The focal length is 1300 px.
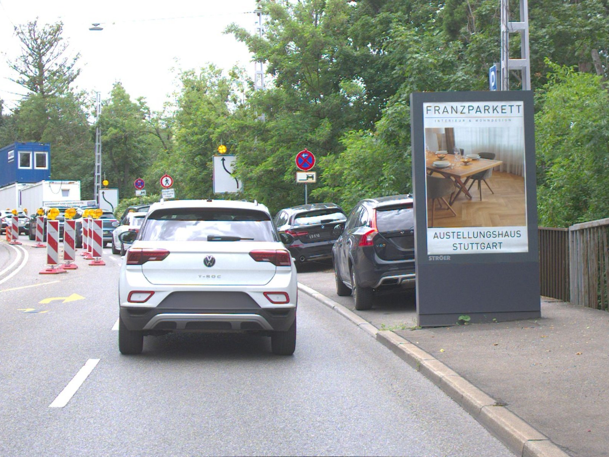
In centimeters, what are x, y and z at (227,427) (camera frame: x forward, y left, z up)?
(891, 53, -135)

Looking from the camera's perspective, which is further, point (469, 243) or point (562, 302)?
point (562, 302)

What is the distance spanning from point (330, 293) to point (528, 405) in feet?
39.0

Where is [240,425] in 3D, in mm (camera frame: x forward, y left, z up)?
(9044, 443, -1357)

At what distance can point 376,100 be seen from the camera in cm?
5014

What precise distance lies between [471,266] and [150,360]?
13.2 feet

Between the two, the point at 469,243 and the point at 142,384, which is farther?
the point at 469,243

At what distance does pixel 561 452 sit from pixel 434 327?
7134 mm

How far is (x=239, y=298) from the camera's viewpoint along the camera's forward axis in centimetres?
1207

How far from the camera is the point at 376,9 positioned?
5144cm

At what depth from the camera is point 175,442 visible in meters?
8.45

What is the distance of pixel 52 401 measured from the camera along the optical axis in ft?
32.8

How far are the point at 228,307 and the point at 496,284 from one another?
3.84m

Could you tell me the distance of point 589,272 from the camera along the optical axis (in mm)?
16657

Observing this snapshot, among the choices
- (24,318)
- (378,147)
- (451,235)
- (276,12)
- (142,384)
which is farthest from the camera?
(276,12)

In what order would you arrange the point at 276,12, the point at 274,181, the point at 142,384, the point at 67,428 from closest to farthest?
the point at 67,428 → the point at 142,384 → the point at 274,181 → the point at 276,12

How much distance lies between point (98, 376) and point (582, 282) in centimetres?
762

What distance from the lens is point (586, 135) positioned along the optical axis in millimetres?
23883

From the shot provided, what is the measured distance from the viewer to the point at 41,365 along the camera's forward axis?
40.4 feet

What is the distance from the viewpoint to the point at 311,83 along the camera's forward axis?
4498 cm

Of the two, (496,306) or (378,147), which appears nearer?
(496,306)

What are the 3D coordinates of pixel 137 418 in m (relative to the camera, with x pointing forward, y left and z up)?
(9.22, 1.18, -1.33)

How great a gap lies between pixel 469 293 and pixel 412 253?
291 centimetres
